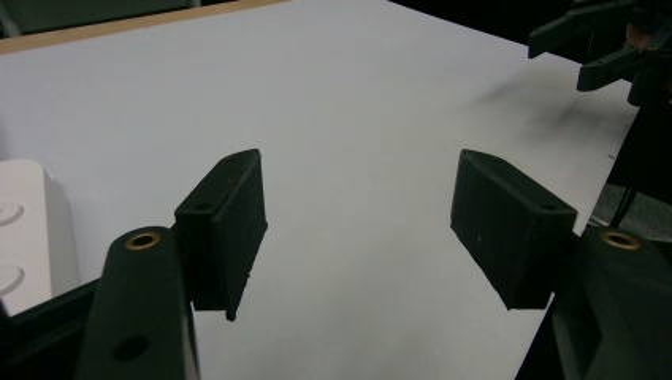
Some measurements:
<question>How much distance separates the camera from pixel 582,322? Use inches.</question>
<answer>3 inches</answer>
<question>Quick one: depth of pixel 225,363? Use inches.</question>
<answer>6 inches</answer>
<question>farther from camera: pixel 290,116 than pixel 436,339? Yes or no?</question>
<answer>yes</answer>
<question>What is the depth value of the power strip at pixel 32,230? Use inches.</question>
<answer>6 inches</answer>
<question>How far away does pixel 579,27 sit from the point where this was shot? Use inches.</question>
<answer>12 inches</answer>
<question>So how far away from us is pixel 504,57 in this picture? Use inches.</question>
<answer>19 inches</answer>
<question>Does pixel 290,344 fall at a range of less than 3 inches from the camera? Yes or no?</question>
<answer>no</answer>
